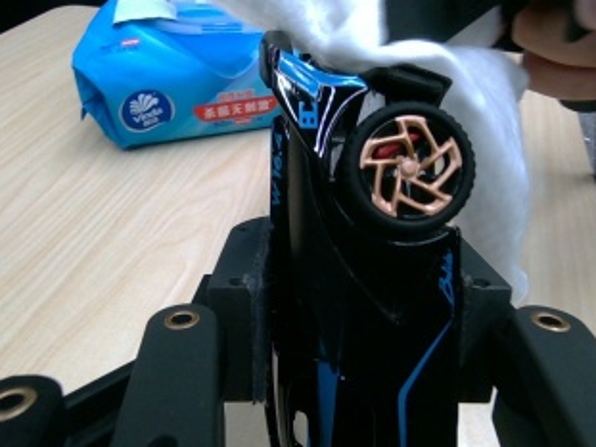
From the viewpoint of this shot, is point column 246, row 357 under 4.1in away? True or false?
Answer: True
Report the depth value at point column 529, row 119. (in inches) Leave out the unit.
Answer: 12.8
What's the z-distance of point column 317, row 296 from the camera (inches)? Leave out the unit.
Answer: 3.0
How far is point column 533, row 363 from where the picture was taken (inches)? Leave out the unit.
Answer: 2.4
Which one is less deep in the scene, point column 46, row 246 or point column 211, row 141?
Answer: point column 46, row 246
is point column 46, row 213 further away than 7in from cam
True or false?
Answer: True
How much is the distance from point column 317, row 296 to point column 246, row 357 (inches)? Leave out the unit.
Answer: 0.7
